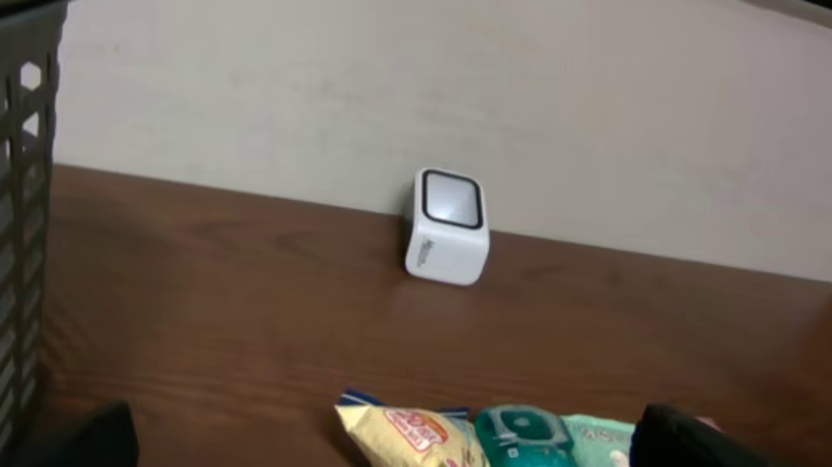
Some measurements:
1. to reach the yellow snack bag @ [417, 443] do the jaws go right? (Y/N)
Y
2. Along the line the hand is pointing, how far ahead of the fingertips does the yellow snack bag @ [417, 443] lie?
It's 14.3 centimetres.
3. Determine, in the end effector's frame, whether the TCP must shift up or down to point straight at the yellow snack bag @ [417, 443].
Move the gripper down.
